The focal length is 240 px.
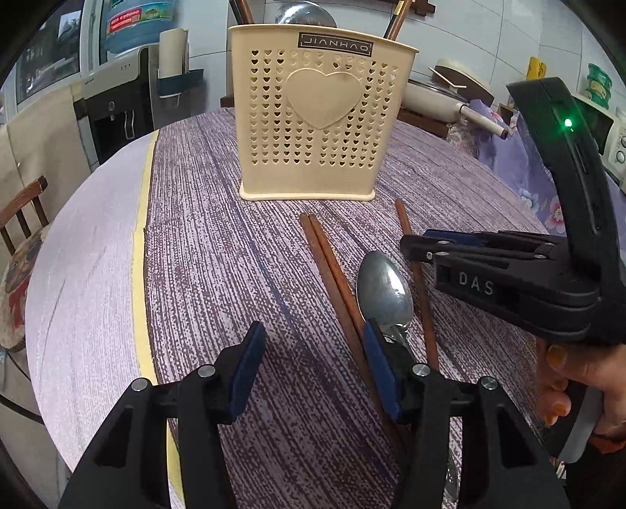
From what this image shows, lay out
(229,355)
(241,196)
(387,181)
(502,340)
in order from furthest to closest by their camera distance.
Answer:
(387,181) → (241,196) → (502,340) → (229,355)

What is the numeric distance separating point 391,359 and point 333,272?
0.270ft

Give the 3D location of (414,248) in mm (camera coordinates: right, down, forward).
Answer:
(70, -11, 157)

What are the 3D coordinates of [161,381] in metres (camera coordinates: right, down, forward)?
(-0.081, 0.064, 0.098)

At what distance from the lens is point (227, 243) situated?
17.1cm

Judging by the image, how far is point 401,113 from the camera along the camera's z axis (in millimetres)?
627

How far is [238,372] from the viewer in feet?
0.24

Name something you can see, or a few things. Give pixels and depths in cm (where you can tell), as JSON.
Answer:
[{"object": "blue bottle", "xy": [137, 23]}, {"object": "microwave", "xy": [614, 137]}, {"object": "spoon", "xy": [385, 289], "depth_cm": 13.3}]

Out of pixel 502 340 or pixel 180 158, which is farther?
pixel 180 158

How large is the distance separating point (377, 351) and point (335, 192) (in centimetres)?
16.4

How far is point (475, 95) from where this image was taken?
63.3cm

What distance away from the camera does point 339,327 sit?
134 millimetres

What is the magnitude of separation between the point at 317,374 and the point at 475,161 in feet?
1.77

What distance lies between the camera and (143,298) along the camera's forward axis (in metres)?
0.13

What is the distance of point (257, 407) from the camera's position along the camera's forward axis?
3.92 inches

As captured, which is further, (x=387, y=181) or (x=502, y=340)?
(x=387, y=181)

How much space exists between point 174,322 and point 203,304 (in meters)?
0.02

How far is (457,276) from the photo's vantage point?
3.50 inches
